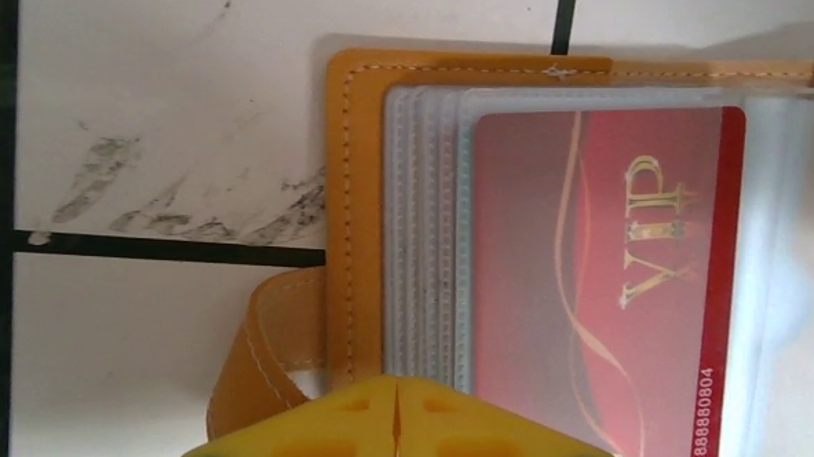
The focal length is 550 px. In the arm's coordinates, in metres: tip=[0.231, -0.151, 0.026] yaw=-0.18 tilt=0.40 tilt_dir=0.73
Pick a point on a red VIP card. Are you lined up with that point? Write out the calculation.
Red VIP card: at (599, 296)
Spot straight below the gripper: (379, 367)
Error right in the image ≈ 0.041 m
Error up in the image ≈ 0.015 m
Image right, in the arm's axes = (cos(yaw), sin(yaw)) = (cos(-0.18), sin(-0.18)) = (0.984, -0.179)
Image up, in the arm's axes = (-sin(yaw), cos(yaw)) = (0.179, 0.984)
Move = error right · image right + error up · image up = 0.041 · (0.984, -0.179) + 0.015 · (0.179, 0.984) = (0.043, 0.007) m
Goal = tip + move = (0.231, -0.151) + (0.043, 0.007) = (0.274, -0.144) m
Length of the move = √(0.043² + 0.007²) = 0.044 m
Lined up (within 0.02 m)? 0.044 ≥ 0.02, so no
